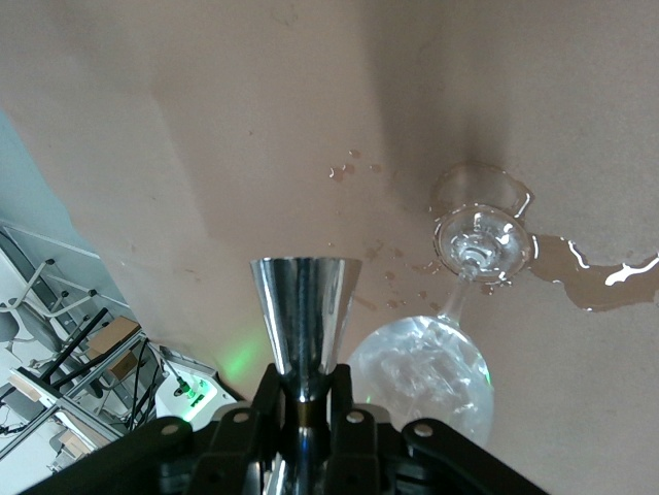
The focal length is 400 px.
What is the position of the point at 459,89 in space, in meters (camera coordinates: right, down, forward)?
(0.076, -0.098, 0.239)

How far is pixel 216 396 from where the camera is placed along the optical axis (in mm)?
719

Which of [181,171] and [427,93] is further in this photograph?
[181,171]

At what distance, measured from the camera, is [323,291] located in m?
0.131

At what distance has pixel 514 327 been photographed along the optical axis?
1.062 ft

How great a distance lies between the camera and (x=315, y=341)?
132 mm

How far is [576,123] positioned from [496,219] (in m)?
0.077

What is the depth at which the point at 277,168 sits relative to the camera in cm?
35.1

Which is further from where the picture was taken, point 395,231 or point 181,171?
point 181,171

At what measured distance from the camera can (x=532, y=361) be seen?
335 mm

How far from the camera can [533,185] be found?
25.0 cm

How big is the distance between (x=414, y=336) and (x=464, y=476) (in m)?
0.123

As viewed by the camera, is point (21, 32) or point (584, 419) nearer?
point (584, 419)

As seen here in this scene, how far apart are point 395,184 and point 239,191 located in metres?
0.168

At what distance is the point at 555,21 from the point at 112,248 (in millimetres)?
633

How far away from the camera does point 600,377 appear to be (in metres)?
0.310

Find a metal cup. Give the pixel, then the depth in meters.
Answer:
(306, 315), 0.130 meters

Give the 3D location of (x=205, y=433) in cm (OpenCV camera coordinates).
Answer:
(-3.8, 5.4, 11.7)
